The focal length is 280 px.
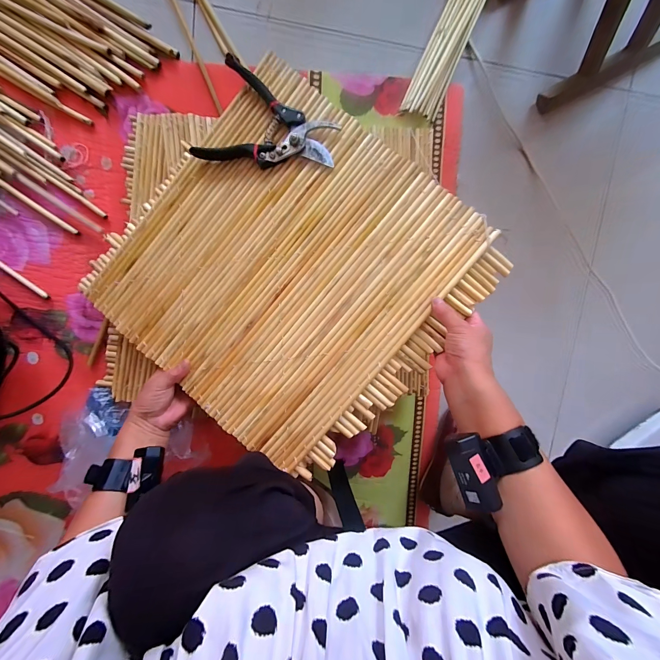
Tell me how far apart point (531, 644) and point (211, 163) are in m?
0.600

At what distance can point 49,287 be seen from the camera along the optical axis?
50.4 cm

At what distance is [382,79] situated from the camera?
48.3 cm

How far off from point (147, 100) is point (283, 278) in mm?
384

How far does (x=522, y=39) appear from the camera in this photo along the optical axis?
20.30 inches

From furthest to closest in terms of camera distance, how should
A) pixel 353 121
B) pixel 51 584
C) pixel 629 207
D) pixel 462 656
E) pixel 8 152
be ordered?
1. pixel 629 207
2. pixel 8 152
3. pixel 353 121
4. pixel 51 584
5. pixel 462 656

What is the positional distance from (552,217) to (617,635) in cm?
62.0

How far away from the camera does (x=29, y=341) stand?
0.507 meters

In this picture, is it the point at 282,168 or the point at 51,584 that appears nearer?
the point at 51,584

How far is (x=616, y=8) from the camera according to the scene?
0.425m

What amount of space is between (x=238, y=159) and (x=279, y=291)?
20.2 centimetres

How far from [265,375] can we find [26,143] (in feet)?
1.754

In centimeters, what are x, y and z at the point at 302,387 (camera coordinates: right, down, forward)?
(-3.9, 8.1, 39.6)

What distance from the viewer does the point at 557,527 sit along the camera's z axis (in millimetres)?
250

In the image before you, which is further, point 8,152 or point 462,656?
point 8,152

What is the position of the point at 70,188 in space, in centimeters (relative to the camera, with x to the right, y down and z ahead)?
(-43.0, -23.5, 46.7)

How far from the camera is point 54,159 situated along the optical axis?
46.1 cm

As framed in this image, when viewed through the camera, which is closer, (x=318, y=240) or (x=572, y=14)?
(x=318, y=240)

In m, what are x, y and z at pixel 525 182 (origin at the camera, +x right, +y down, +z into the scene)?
(0.372, -0.280, 0.536)

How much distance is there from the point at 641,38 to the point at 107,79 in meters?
0.881

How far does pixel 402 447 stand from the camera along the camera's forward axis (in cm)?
58.6

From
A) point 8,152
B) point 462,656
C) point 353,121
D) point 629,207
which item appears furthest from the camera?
point 629,207

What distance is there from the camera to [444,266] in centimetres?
37.8
